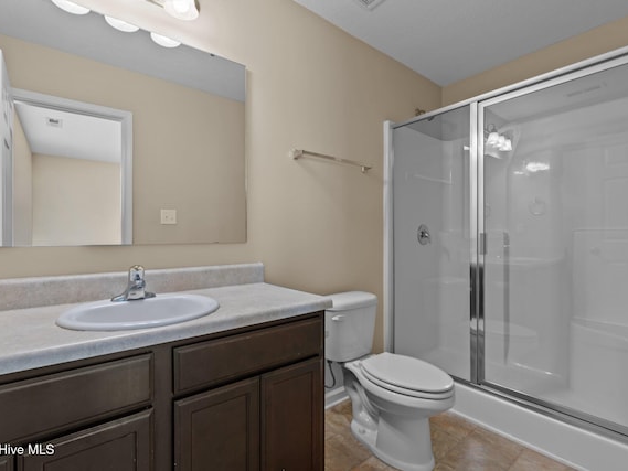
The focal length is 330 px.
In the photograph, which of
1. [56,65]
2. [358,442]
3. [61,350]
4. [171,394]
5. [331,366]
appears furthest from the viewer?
[331,366]

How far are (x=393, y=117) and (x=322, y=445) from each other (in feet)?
6.91

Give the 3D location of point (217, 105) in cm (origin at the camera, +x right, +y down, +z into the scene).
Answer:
(-46, -62, 158)

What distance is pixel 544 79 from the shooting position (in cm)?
178

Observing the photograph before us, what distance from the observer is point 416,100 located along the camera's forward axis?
104 inches

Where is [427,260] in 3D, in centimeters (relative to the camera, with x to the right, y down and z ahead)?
(80, 18, 237)

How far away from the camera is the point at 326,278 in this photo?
2026 millimetres

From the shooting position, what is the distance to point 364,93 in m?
2.24

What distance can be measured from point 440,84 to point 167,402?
2965 mm

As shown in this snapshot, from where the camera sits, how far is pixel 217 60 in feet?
5.13

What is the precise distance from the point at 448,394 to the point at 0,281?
1744 millimetres

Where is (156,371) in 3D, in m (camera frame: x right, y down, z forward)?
(-0.42, 0.36, 0.88)

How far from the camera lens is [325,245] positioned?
202cm

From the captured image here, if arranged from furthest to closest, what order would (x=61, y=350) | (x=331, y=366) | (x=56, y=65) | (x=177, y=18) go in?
1. (x=331, y=366)
2. (x=177, y=18)
3. (x=56, y=65)
4. (x=61, y=350)

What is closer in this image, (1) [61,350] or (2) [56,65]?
(1) [61,350]

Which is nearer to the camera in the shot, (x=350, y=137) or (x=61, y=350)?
(x=61, y=350)

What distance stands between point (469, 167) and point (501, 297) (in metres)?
0.83

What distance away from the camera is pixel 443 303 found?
7.61 ft

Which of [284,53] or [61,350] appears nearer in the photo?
[61,350]

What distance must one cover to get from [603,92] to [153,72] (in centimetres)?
222

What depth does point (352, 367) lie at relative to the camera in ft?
5.80

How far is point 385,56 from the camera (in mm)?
2371

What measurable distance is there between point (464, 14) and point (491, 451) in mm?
2371
